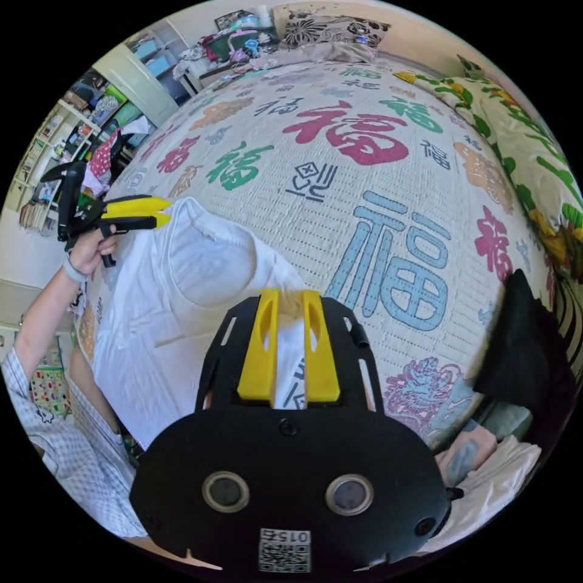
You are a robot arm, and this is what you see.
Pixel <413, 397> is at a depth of 13.1cm.
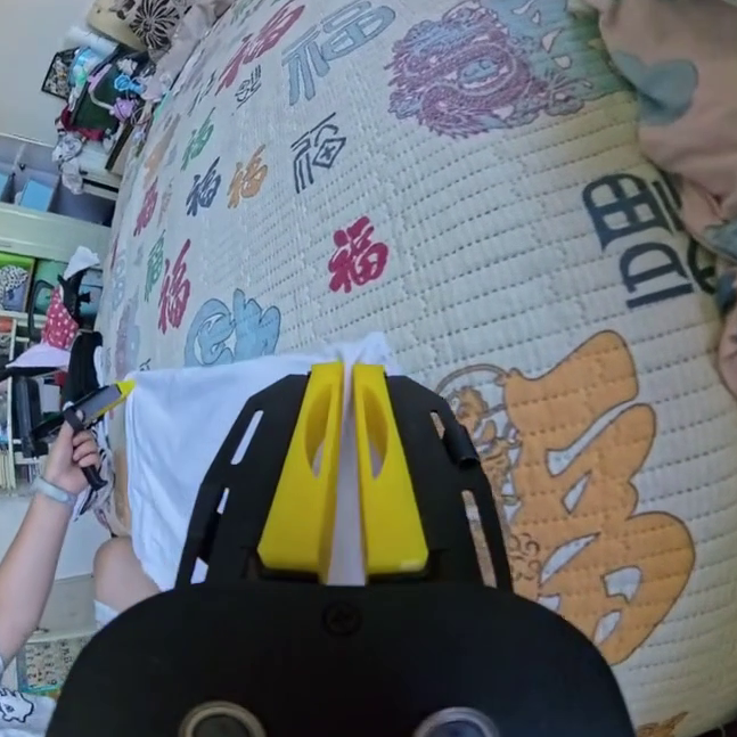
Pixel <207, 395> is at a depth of 24.9cm.
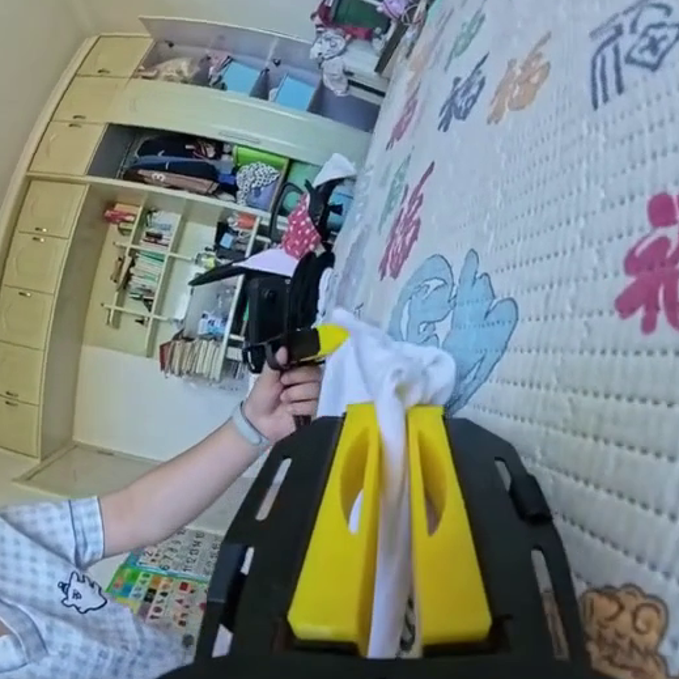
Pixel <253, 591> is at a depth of 5.8cm.
